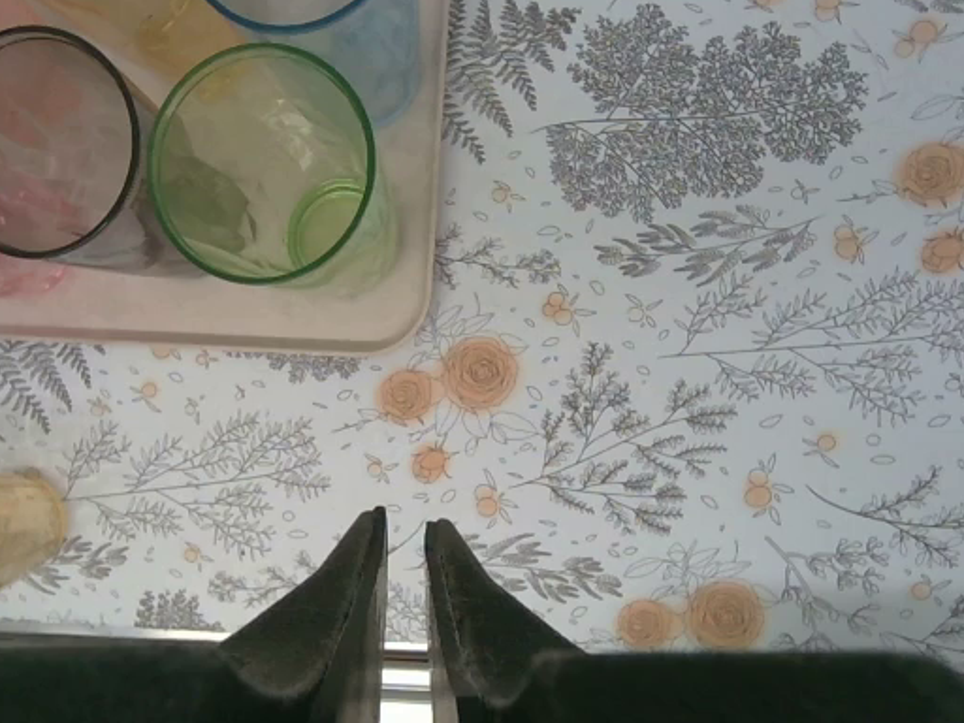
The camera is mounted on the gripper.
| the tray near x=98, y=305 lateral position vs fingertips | Left 177 mm |
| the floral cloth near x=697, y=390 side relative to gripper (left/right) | Right |
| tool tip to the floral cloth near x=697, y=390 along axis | 184 mm |
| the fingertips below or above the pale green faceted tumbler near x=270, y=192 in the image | Below |
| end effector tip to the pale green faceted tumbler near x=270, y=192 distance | 253 mm |
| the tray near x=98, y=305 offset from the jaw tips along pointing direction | 243 mm |
